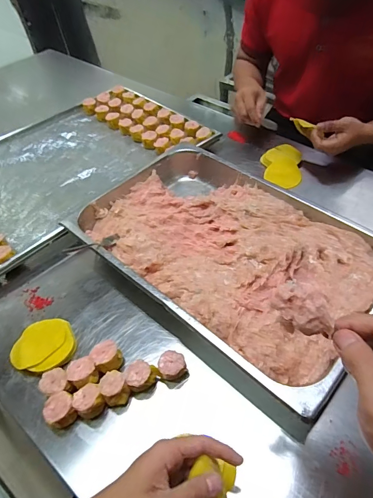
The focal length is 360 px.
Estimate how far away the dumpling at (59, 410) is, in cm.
47.4
